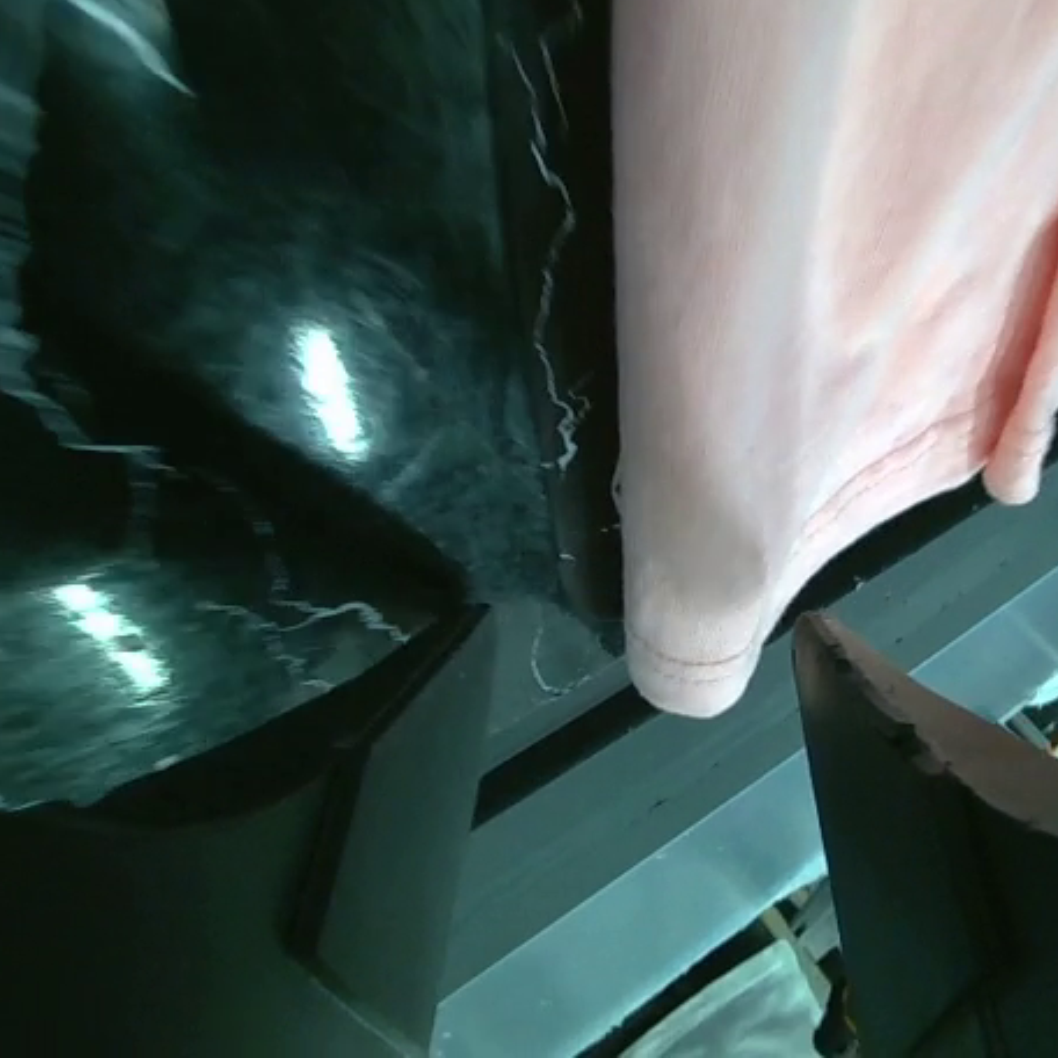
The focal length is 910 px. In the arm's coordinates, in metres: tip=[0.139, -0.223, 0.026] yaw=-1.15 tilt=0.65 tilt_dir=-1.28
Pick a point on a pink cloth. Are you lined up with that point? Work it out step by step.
Pink cloth: pixel (926, 177)
Where the gripper would land if it went straight down: (643, 626)
Gap right in the picture ≈ 0.052 m
Gap up in the picture ≈ 0.060 m
Picture right, in the arm's axes = (cos(yaw), sin(yaw)) = (cos(-1.15), sin(-1.15)) = (0.408, -0.913)
Picture up, in the arm's axes = (-sin(yaw), cos(yaw)) = (0.913, 0.408)
Move = gap right · picture right + gap up · picture up = 0.052 · (0.408, -0.913) + 0.060 · (0.913, 0.408) = (0.076, -0.023) m
Goal = tip + move = (0.139, -0.223) + (0.076, -0.023) = (0.215, -0.246) m
Length of the move = √(0.076² + (-0.023)²) = 0.079 m
Lined up (within 0.02 m)? 0.079 ≥ 0.02, so no
